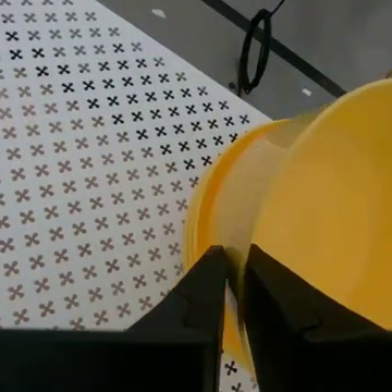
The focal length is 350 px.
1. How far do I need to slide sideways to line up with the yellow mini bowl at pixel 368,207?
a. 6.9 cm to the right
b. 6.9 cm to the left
a
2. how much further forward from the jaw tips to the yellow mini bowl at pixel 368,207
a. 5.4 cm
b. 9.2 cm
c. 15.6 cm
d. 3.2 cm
a
